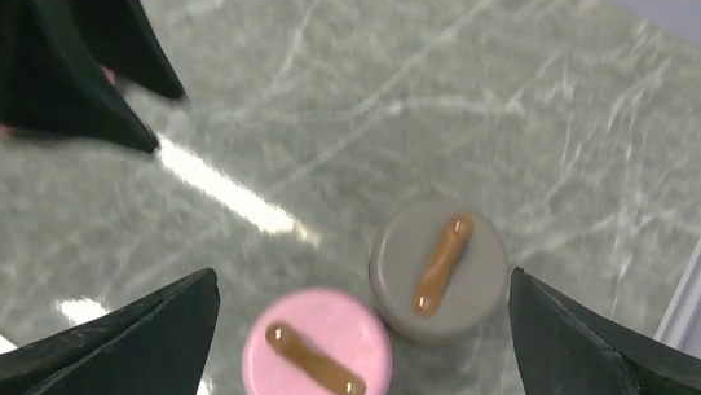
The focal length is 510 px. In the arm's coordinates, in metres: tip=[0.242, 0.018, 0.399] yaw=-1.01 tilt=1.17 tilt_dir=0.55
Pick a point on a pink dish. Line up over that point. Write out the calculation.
Pink dish: at (335, 325)
Going straight down, the gripper lands at: (367, 336)
Offset right in the picture: about -0.024 m
Offset up in the picture: about 0.008 m
Picture right, in the arm's axes = (cos(yaw), sin(yaw)) = (cos(-1.01), sin(-1.01)) = (0.532, -0.847)
Picture up, in the arm's axes = (-sin(yaw), cos(yaw)) = (0.847, 0.532)
Move = offset right * picture right + offset up * picture up = -0.024 * (0.532, -0.847) + 0.008 * (0.847, 0.532) = (-0.006, 0.025) m
New position = tip + move = (0.242, 0.018) + (-0.006, 0.025) = (0.236, 0.043) m
Length of the move = sqrt((-0.006)^2 + 0.025^2) = 0.026 m
Lined up to begin with (within 0.02 m)? 0.026 >= 0.02, so no
